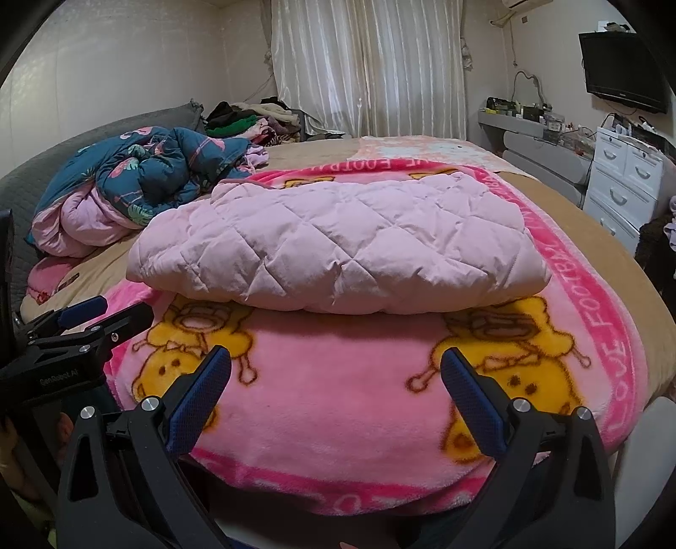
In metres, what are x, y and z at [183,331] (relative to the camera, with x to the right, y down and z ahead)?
(-0.205, 0.072, 0.299)

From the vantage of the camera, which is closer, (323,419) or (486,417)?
(486,417)

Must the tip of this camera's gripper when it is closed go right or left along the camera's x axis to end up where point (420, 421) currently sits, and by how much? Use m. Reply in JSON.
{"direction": "right", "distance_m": 0.071}

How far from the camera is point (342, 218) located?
0.284 meters

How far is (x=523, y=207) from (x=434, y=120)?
8.287ft

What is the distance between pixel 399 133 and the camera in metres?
2.508

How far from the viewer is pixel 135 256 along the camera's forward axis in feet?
0.984

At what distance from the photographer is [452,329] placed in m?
0.258

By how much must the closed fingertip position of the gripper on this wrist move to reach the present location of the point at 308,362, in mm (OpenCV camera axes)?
(-29, 50, 123)

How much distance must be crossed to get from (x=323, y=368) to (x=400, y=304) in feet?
0.325

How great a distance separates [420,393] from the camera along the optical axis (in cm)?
20.9

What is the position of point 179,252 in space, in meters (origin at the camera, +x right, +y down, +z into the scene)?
(-0.204, -0.033, 0.291)

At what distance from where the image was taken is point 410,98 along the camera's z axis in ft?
7.350

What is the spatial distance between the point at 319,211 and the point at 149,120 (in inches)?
81.01

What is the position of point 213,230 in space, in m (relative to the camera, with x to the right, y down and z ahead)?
(-0.159, -0.060, 0.303)

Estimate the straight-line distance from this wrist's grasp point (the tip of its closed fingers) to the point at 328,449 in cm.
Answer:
12.4

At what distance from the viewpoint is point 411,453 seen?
17.1 cm

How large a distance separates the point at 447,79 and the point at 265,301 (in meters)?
3.063

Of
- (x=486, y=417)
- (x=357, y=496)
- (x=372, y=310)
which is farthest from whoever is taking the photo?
(x=372, y=310)

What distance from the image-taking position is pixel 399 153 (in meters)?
1.099

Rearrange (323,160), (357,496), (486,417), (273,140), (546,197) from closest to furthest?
(486,417) < (357,496) < (546,197) < (323,160) < (273,140)

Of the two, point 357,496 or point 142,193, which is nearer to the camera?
point 357,496

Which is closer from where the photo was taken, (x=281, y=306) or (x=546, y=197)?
(x=281, y=306)

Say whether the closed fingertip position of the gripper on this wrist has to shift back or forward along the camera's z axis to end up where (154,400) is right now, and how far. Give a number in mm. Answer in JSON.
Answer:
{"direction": "back", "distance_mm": 64}

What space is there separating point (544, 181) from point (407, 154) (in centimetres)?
119.3

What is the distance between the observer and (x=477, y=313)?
0.270m

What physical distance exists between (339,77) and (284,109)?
70.4 centimetres
